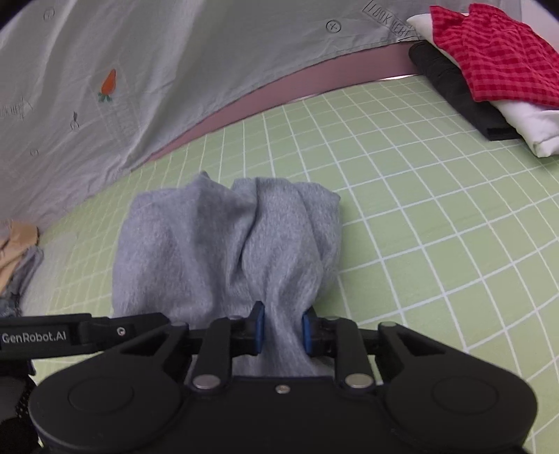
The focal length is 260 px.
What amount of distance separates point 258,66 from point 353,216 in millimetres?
357

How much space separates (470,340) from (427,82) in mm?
456

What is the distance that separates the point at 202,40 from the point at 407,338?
1.631 feet

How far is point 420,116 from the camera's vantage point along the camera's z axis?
0.309 m

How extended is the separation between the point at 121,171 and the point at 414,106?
1.928ft

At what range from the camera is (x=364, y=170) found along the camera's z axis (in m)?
0.272

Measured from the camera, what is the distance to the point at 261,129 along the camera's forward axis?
1.320 ft

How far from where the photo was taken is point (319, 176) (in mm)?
287

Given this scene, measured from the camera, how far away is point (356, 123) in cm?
33.5

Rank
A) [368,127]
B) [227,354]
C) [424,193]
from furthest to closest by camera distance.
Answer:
[368,127]
[424,193]
[227,354]

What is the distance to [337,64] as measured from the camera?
1.313 feet

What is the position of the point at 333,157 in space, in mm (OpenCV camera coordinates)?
(58, -104, 300)

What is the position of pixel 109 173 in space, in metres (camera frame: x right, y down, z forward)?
(-0.405, -0.161, 0.487)

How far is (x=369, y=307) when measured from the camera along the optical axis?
0.185m

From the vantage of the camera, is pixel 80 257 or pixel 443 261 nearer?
pixel 443 261

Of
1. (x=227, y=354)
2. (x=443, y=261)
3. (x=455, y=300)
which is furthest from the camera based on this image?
(x=443, y=261)

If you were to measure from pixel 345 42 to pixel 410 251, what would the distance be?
421 mm

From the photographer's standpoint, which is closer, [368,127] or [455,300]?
[455,300]

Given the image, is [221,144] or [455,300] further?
[221,144]

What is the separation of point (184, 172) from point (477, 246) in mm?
410

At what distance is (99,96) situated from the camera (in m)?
0.354

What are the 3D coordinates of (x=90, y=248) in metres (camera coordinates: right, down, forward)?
(-0.347, 0.010, 0.370)

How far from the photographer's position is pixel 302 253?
0.144m
